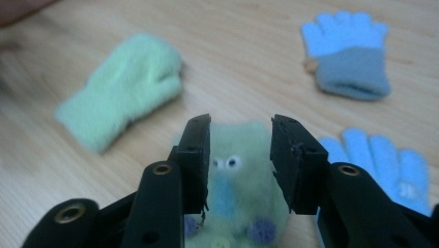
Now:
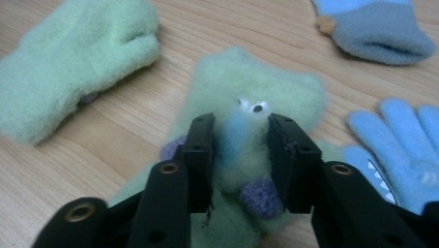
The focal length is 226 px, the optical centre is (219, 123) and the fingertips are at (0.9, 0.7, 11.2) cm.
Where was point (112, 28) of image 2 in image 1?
[149, 71]
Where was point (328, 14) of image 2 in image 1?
[314, 56]
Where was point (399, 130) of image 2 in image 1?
[352, 153]
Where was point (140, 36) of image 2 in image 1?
[168, 77]
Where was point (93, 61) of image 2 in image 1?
[137, 96]
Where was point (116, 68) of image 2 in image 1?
[152, 101]
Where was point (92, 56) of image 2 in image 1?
[136, 92]
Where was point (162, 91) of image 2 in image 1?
[183, 116]
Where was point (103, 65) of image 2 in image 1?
[143, 99]
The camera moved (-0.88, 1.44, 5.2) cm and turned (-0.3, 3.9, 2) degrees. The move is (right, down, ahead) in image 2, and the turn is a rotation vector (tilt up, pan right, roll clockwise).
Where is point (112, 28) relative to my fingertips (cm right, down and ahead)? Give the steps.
Match in image 1: (149, 71)
Lens distortion: small
Corrected for the turn = (149, 71) rotated by (0.3, -3.9, -2) degrees = (130, 71)
Shift in y = 71 − 28 = 43 px
Pixels from centre = 71 − 123 = -52 px
Depth = (focal length × move down − pixels from centre × move ahead) ÷ shift = (226 × 1.44 − (-52) × 5.2) ÷ 43 = (325.44 − (-270.4)) ÷ 43 = 595.84 ÷ 43 = 13.9 cm
Right of the camera = (x − centre x) × depth ÷ focal length = (112 − 219) × 13.9 ÷ 226 = -6.6 cm
Down from the camera = (y − centre y) × depth ÷ focal length = (28 − 123) × 13.9 ÷ 226 = -5.8 cm
From the fingertips = (right, down, depth) − fingertips = (-6.6, -5.8, 13.9) − (0.9, 0.7, 11.2) = (-7.5, -6.5, 2.7) cm
Is that point where the fingertips would close? no
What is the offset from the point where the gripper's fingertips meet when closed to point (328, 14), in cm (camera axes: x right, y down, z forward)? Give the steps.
Match in image 1: (314, 56)
Lens distortion: small
Corrected for the turn = (314, 56) rotated by (0.3, -3.9, -2) degrees = (294, 53)
Shift in y = 53 − 14 = 39 px
Pixels from centre = 53 − 123 = -70 px
Depth = (focal length × move down − pixels from centre × move ahead) ÷ shift = (226 × 1.44 − (-70) × 5.2) ÷ 39 = (325.44 − (-364)) ÷ 39 = 689.44 ÷ 39 = 17.7 cm
Right of the camera ≈ 8.7 cm
Down from the camera ≈ -8.6 cm
From the fingertips = (right, down, depth) − fingertips = (8.7, -8.6, 17.7) − (0.9, 0.7, 11.2) = (7.8, -9.3, 6.5) cm
Is that point where the fingertips would close? no
